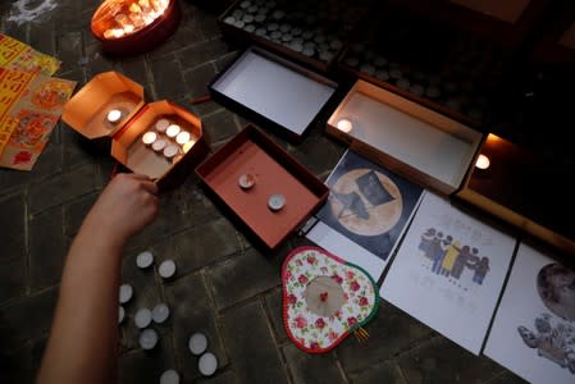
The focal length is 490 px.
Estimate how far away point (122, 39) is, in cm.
109.3
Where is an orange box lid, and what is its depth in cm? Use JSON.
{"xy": [101, 104], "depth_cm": 107.4}
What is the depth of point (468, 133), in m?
0.920
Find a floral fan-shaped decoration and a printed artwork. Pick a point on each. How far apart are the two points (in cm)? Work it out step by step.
Floral fan-shaped decoration: pixel (324, 298), depth ~ 85.0 cm
Printed artwork: pixel (450, 272), depth ~ 85.8 cm
Offset across the image ~ 22.6 cm
Depth offset = 85.8 - 85.0 = 0.8 cm
Straight-line distance = sqrt(offset across the image**2 + depth offset**2) = sqrt(22.6**2 + 0.8**2) = 22.6 cm
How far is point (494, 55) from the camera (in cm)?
94.4
